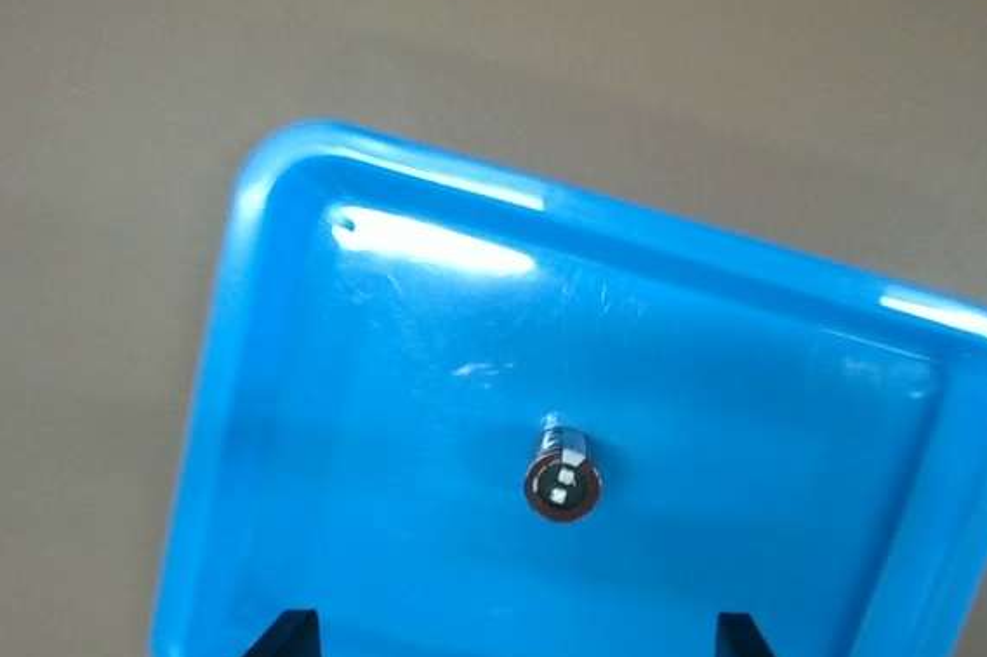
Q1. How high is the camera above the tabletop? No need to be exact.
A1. It's 29cm up.

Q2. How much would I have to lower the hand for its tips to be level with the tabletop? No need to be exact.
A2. The drop is 14cm.

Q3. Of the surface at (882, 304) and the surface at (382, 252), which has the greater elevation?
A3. The surface at (882, 304) is higher.

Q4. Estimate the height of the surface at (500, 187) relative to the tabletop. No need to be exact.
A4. It's 3cm up.

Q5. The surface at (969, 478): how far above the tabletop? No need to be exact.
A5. Its height is 2cm.

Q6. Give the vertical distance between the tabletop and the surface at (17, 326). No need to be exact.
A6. Its height is 0cm.

